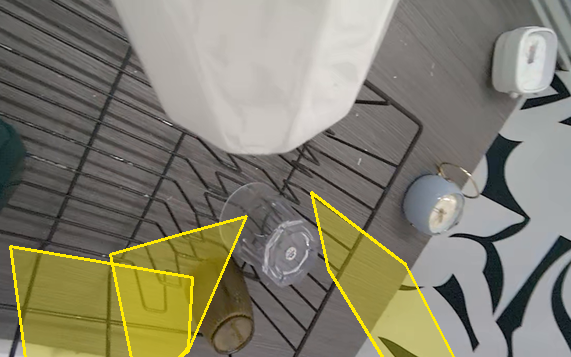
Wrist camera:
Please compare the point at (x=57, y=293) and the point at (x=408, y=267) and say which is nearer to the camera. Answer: the point at (x=57, y=293)
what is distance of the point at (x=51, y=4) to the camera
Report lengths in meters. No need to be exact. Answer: ~0.28 m
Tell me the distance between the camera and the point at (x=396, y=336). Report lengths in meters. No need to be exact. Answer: ~0.73 m
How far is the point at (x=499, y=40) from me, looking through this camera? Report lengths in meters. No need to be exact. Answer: ~0.56 m
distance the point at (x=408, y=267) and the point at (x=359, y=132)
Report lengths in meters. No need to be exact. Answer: ~0.29 m
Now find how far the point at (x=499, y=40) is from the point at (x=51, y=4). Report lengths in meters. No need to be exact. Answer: ~0.60 m
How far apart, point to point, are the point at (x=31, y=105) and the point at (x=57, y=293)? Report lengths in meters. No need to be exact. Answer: ~0.20 m
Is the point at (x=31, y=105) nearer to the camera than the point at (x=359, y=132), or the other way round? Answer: the point at (x=31, y=105)
